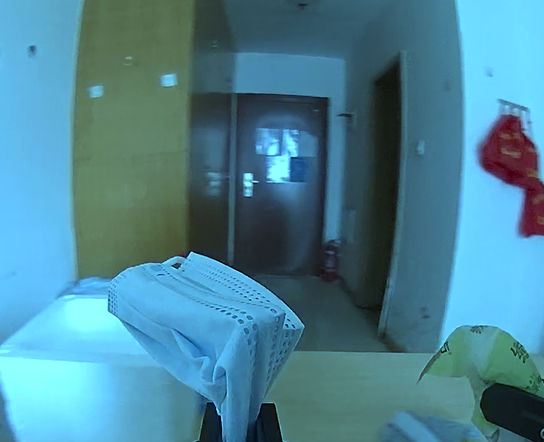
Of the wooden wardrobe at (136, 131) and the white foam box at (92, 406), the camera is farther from the wooden wardrobe.
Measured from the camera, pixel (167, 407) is 0.9 feet away.
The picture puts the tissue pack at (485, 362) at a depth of 0.5 feet.
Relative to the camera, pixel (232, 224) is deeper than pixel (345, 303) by 2.8 feet.
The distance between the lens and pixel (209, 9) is 6.8 feet.
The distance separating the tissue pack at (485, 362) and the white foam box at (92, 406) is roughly 0.9 feet.
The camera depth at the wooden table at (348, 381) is 1.8 feet.
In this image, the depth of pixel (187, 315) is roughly 0.3 feet.
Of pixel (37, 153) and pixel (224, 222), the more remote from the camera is pixel (224, 222).
